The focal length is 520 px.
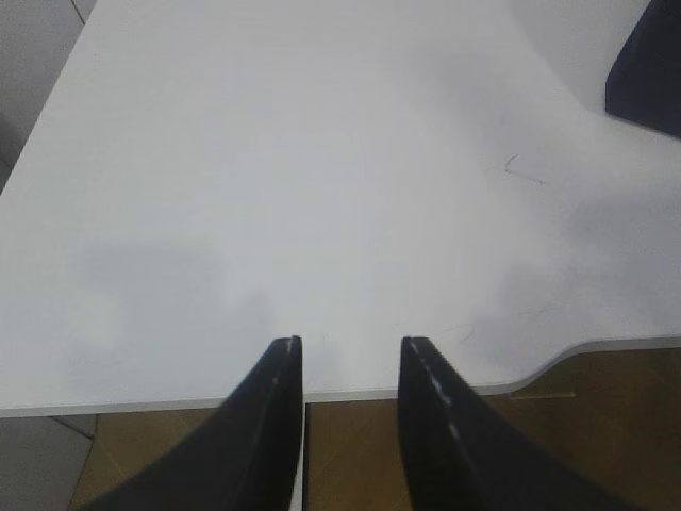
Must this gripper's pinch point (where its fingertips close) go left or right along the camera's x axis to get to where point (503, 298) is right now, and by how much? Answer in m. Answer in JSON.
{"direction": "right", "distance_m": 0.104}

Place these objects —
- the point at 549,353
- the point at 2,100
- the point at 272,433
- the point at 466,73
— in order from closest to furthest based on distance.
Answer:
1. the point at 272,433
2. the point at 549,353
3. the point at 466,73
4. the point at 2,100

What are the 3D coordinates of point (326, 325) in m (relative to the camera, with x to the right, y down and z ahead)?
(-0.009, 0.057, 0.342)

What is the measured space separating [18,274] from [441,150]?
33.7cm

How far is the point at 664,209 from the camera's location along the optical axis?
37.1 centimetres

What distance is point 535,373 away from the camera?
310mm

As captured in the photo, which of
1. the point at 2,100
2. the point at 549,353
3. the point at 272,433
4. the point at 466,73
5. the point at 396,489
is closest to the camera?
the point at 272,433

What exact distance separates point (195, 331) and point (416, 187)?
0.635ft

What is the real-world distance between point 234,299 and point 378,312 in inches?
3.91

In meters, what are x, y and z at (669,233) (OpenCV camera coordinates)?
(0.224, -0.003, 0.359)

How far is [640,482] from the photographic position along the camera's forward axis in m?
0.92

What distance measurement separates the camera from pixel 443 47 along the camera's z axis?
50.5 cm

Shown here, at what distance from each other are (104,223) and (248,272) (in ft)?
0.43

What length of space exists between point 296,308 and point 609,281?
205 millimetres

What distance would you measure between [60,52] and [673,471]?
1.20 m

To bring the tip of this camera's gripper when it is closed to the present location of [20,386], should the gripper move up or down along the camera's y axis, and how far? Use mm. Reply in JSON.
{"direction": "down", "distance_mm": 63}

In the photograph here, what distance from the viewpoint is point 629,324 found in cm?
32.3

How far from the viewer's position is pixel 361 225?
38.9 cm

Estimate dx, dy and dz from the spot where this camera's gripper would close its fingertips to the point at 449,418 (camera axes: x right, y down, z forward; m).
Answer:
(0.015, -0.003, -0.038)

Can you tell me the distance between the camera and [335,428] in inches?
42.56

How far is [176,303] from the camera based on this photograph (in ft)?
1.19

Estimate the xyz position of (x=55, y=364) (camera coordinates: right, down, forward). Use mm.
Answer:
(-186, 82, 345)

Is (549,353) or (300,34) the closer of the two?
(549,353)

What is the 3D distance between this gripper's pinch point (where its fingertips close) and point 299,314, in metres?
0.23

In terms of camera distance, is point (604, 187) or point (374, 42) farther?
point (374, 42)

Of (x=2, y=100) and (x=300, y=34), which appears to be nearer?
(x=300, y=34)

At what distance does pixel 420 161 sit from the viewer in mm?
421
